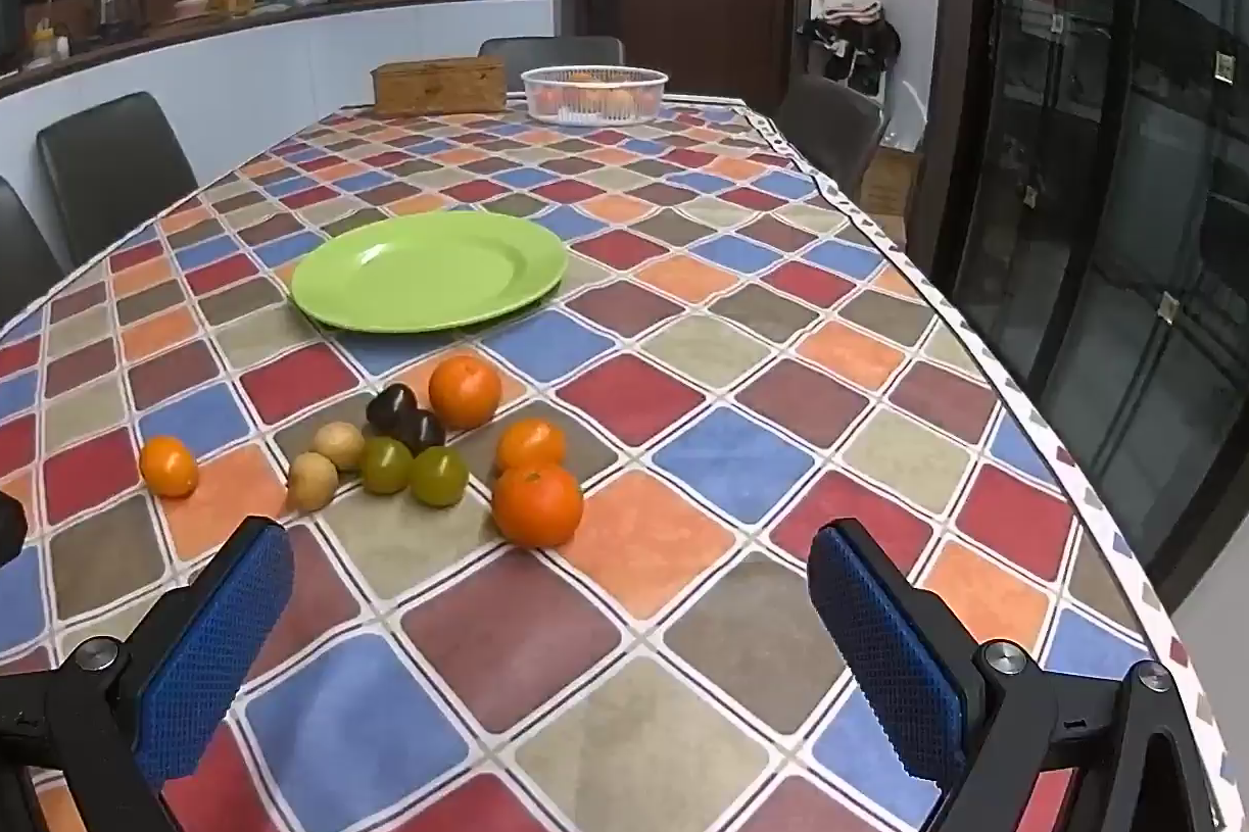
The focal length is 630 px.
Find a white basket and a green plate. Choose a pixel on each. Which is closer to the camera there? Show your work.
White basket: at (572, 93), depth: about 99.5 cm
Green plate: at (436, 268), depth: about 51.3 cm
Compare the depths: 51.3 < 99.5
Closer: green plate
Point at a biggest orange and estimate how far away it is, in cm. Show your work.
Location: (532, 503)
Edge pixels: (492, 506), (582, 506)
Size in the image = 582 - 492 = 90 px
Actual size: about 3.9 cm
Distance from the camera = focal length * actual size / size in the image = 630 * 3.9 / 90 = 27.3 cm
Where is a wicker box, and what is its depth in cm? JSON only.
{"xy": [419, 84], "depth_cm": 111.2}
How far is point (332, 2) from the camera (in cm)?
206.2
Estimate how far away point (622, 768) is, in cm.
18.0
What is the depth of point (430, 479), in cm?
28.6
